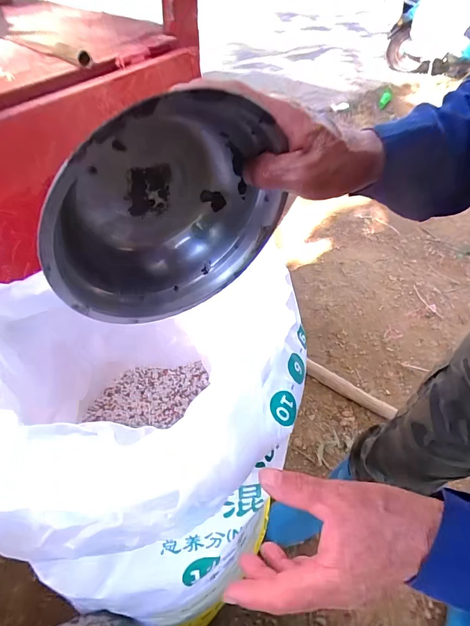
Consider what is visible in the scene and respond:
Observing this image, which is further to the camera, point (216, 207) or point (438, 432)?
point (438, 432)

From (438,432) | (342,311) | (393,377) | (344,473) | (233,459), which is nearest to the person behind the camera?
(233,459)

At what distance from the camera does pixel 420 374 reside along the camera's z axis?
122.5 centimetres

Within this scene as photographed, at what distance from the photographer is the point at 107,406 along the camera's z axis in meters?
0.716

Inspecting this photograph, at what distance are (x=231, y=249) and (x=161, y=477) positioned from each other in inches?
8.08

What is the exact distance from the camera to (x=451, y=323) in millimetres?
1388

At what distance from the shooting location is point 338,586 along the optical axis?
0.231 m

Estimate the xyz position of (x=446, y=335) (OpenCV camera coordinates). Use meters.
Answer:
(0.776, 0.084, 1.351)

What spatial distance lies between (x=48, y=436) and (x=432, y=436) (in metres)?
0.461

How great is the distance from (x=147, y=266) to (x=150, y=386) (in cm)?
47.3

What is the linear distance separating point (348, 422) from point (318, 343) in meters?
0.284

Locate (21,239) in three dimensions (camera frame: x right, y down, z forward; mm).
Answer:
(-360, -125, 618)

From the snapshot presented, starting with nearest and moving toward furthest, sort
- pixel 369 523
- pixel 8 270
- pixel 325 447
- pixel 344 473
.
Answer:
pixel 369 523 < pixel 8 270 < pixel 344 473 < pixel 325 447

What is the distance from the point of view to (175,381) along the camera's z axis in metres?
0.734

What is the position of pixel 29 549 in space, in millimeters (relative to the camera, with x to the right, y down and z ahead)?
(-151, 174, 270)

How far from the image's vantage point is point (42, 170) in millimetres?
624

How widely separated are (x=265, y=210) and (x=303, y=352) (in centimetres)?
17.3

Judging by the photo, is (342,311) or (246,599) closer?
(246,599)

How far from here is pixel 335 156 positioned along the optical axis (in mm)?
251

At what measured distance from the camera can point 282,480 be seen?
26.0 cm

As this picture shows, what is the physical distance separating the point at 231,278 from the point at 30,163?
481mm

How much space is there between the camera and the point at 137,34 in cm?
96.5

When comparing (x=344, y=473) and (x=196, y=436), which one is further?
(x=344, y=473)
